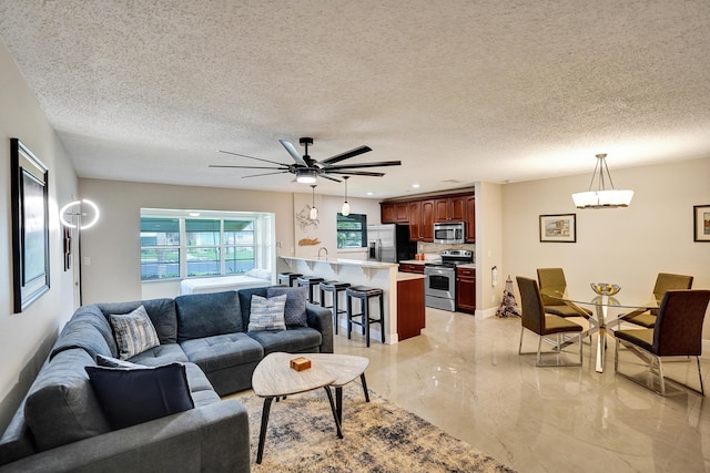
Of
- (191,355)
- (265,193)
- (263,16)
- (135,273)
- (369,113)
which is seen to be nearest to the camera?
(263,16)

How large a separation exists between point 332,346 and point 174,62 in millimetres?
3141

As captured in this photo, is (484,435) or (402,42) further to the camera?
(484,435)

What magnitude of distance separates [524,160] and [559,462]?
3.10 metres

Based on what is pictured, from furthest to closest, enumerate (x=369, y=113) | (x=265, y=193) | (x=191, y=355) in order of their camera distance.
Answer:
(x=265, y=193) → (x=191, y=355) → (x=369, y=113)

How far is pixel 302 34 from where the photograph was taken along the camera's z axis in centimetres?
153

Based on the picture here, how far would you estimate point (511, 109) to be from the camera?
247 centimetres

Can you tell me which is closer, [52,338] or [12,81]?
[12,81]

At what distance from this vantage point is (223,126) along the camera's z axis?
282cm

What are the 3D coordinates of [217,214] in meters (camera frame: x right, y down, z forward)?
(-2.85, -0.46, 7.30)

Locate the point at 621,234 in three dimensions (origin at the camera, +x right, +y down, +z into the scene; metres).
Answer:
(3.66, -0.03, 4.81)

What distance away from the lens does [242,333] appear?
12.1 ft

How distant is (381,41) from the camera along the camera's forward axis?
1575 mm

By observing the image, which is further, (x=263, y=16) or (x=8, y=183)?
(x=8, y=183)

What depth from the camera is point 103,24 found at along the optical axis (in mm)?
1440

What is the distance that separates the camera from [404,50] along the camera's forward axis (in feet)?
5.43

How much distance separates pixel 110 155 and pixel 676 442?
18.2 ft

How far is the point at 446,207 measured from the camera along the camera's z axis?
6980 mm

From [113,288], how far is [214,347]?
3.26 meters

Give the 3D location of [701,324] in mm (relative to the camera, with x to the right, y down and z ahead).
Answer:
(3163, 800, 3203)

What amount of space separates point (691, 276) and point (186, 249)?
796 cm

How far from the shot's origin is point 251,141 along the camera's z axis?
323 centimetres

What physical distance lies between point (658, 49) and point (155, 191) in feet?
20.3
